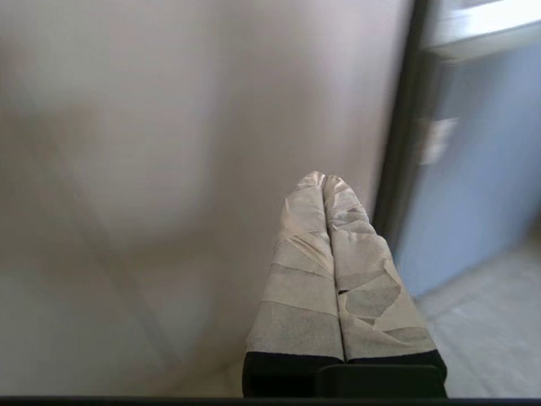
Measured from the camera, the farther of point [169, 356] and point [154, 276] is point [169, 356].
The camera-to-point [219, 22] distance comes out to 437 mm.
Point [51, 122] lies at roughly 428 mm from the camera.
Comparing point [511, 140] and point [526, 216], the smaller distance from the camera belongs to point [511, 140].
